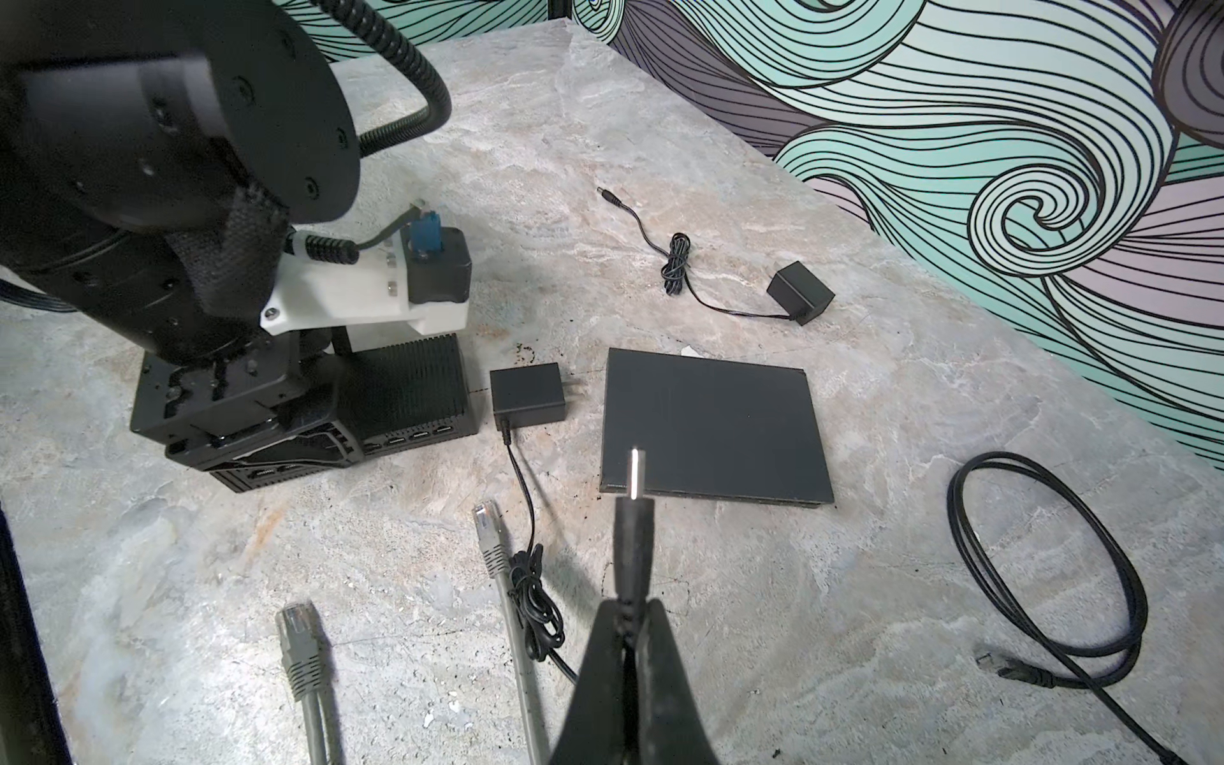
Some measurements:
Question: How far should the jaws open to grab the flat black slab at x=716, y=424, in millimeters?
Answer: 102 mm

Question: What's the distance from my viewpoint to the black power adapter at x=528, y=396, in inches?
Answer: 11.7 in

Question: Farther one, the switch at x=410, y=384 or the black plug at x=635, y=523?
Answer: the switch

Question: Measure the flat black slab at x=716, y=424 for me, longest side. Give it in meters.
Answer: 0.157 m

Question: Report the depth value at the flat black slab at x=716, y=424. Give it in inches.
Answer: 12.1 in

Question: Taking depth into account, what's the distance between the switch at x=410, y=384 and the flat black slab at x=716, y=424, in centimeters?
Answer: 21.1 cm

